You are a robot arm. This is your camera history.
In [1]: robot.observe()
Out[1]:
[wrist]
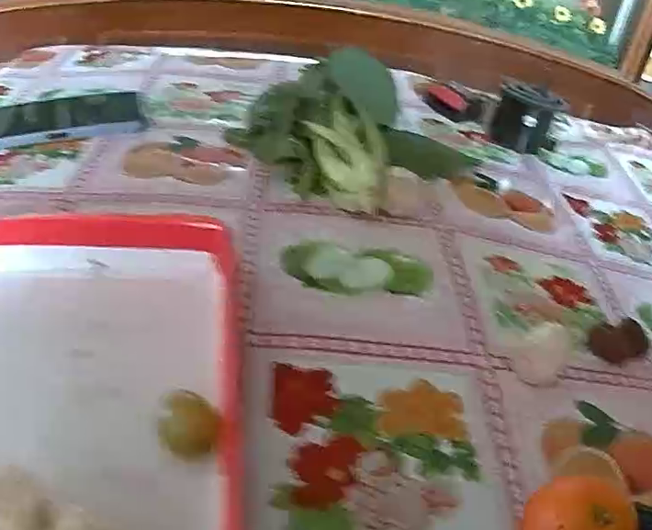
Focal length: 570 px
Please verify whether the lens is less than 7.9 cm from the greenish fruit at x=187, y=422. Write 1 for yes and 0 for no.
0
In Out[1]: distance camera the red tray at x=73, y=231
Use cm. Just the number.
27.3
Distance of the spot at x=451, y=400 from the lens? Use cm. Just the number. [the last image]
25.0
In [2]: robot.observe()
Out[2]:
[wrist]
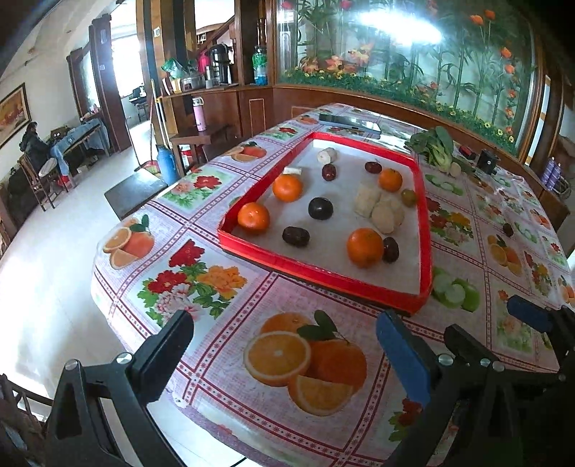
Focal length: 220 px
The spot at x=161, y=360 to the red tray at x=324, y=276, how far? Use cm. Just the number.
13.3
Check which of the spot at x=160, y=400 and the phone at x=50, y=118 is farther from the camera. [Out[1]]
phone at x=50, y=118
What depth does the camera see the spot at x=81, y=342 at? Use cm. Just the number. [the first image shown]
23.9
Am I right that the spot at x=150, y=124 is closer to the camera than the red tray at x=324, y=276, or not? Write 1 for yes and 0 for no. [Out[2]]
0
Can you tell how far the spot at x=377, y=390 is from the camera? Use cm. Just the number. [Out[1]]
24.6
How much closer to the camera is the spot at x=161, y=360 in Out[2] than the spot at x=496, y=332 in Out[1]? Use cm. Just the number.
22.6
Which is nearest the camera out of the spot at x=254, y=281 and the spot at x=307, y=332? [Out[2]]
spot at x=307, y=332
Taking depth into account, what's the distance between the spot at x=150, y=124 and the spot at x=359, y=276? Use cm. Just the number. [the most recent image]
248.0
